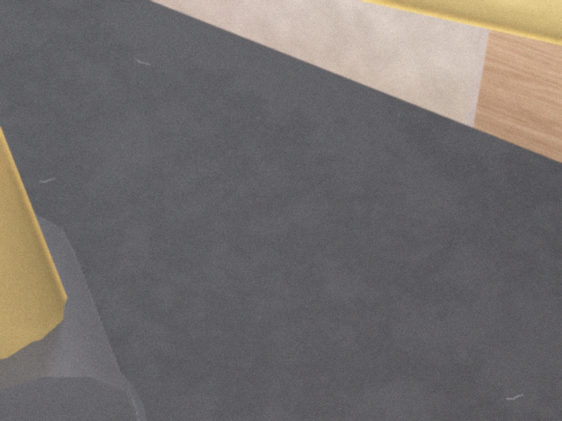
* **the spot at pixel (59, 378) camera range:** 58.6cm
* **the spot at pixel (115, 328) observed depth:** 78.7cm
* **depth diff the spot at pixel (509, 357) - the spot at pixel (54, 233):** 11.2cm
* **depth to the spot at pixel (68, 297):** 62.9cm
* **the spot at pixel (48, 398) depth value:** 59.3cm
